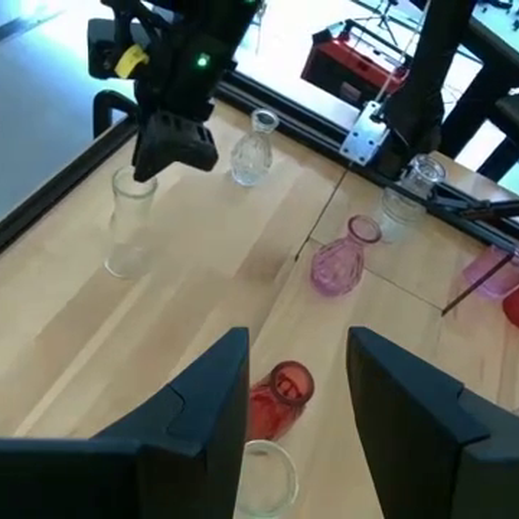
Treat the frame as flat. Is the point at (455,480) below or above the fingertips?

below

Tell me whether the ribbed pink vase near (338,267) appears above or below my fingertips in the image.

above

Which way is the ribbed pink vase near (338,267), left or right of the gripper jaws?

right

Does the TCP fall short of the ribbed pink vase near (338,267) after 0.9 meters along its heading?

no

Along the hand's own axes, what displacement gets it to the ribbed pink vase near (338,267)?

right 0.085 meters, then down 0.132 meters, then forward 0.406 meters

